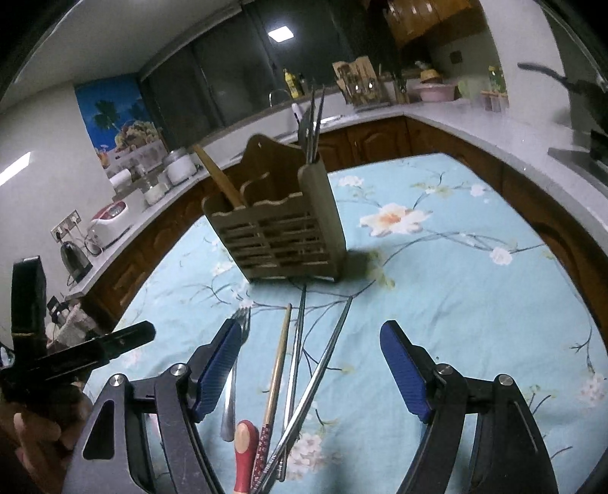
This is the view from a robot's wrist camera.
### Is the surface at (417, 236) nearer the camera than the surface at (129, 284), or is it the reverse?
The surface at (417, 236) is closest.

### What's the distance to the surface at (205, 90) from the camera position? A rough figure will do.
Somewhere near 65 inches.

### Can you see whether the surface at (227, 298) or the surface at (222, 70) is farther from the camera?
My answer is the surface at (222, 70).

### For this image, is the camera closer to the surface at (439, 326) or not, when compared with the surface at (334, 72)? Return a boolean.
True

